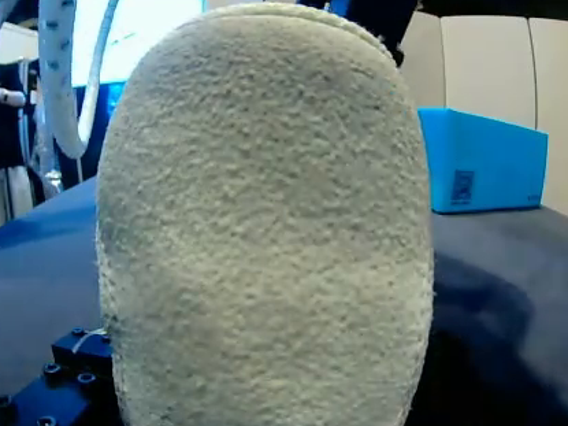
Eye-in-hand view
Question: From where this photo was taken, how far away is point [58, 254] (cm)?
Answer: I'd estimate 22.2 cm.

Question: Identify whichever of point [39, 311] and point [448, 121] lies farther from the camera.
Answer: The farther one is point [448, 121].

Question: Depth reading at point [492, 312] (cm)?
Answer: That's 15.3 cm.

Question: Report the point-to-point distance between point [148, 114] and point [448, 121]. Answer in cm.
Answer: Approximately 37.6 cm.

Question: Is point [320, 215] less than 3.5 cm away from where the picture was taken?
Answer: No.

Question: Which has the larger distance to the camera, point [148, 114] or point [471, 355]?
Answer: Point [471, 355] is more distant.

